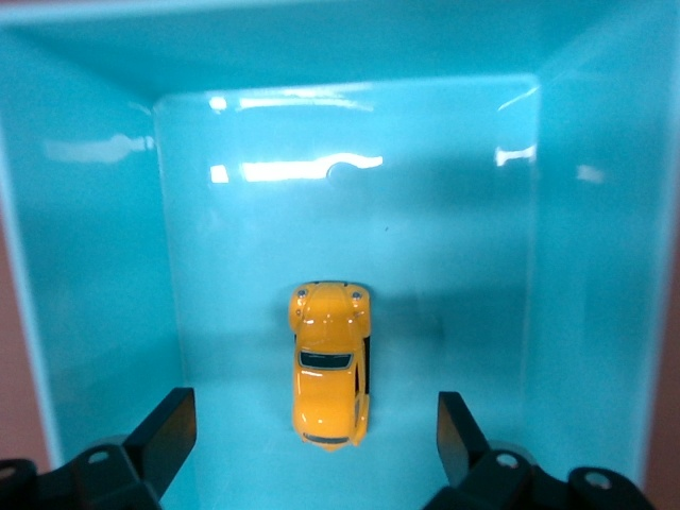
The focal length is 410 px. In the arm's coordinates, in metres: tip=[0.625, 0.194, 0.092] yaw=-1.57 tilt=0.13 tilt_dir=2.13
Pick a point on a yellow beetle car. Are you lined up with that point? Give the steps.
Yellow beetle car: at (330, 372)
Spot straight below the gripper: (335, 359)
Error right in the image ≈ -0.002 m
Error up in the image ≈ -0.007 m
Image right, in the arm's axes = (cos(yaw), sin(yaw)) = (cos(-1.57), sin(-1.57)) = (0.001, -1.000)
Image up, in the arm's axes = (-sin(yaw), cos(yaw)) = (1.000, 0.001)
Move = error right * image right + error up * image up = -0.002 * (0.001, -1.000) + (-0.007) * (1.000, 0.001) = (-0.007, 0.002) m
Target = tip + move = (0.625, 0.194) + (-0.007, 0.002) = (0.618, 0.196) m
Distance to move = sqrt((-0.007)^2 + 0.002^2) = 0.007 m
Lined up (within 0.02 m)? 0.007 < 0.02, so yes
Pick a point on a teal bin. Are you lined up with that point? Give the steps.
Teal bin: at (97, 267)
Spot straight below the gripper: (335, 359)
Error right in the image ≈ -0.108 m
Error up in the image ≈ 0.055 m
Image right, in the arm's axes = (cos(yaw), sin(yaw)) = (cos(-1.57), sin(-1.57)) = (0.001, -1.000)
Image up, in the arm's axes = (-sin(yaw), cos(yaw)) = (1.000, 0.001)
Move = error right * image right + error up * image up = -0.108 * (0.001, -1.000) + 0.055 * (1.000, 0.001) = (0.055, 0.108) m
Target = tip + move = (0.625, 0.194) + (0.055, 0.108) = (0.680, 0.302) m
Distance to move = sqrt(0.055^2 + 0.108^2) = 0.121 m
Lined up (within 0.02 m)? 0.121 >= 0.02, so no
